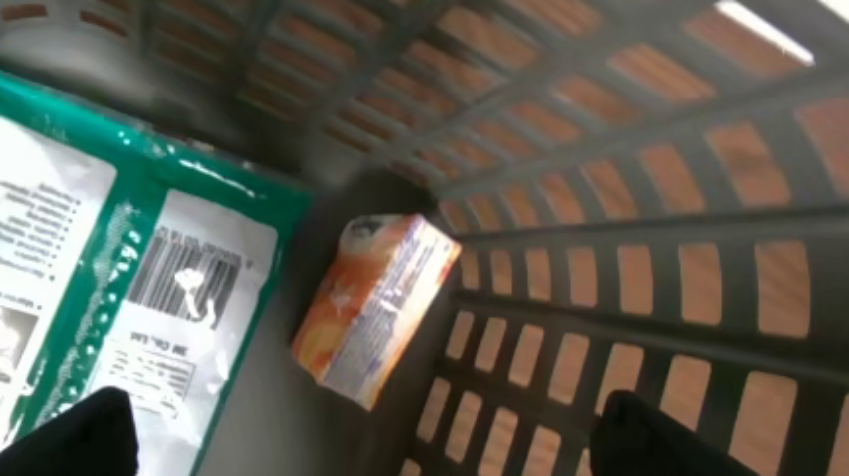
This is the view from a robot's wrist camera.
the green-and-white package at (x=77, y=271) sideways correction: left by 10 cm
jaw tips to the green-and-white package at (x=77, y=271) forward along the tool axis: 13 cm
